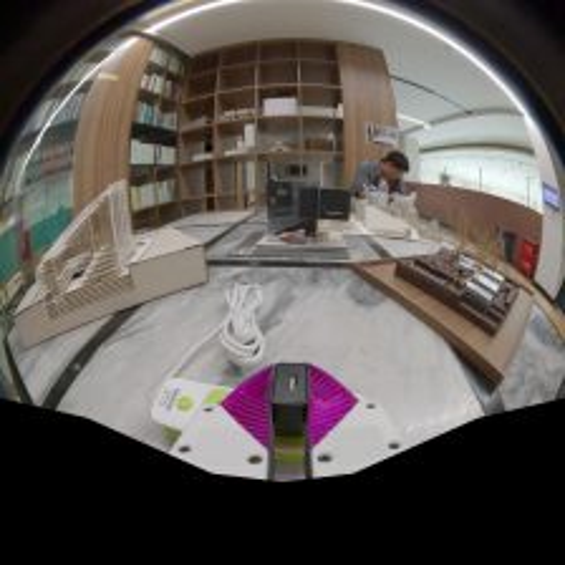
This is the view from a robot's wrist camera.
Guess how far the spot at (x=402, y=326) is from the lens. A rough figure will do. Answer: 31 centimeters.
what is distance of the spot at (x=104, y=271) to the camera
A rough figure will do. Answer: 31 centimeters.
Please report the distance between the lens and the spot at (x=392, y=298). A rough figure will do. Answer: 39 centimeters.
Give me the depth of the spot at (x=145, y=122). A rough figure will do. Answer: 155 centimeters.
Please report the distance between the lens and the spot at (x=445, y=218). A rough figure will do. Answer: 442 centimeters.
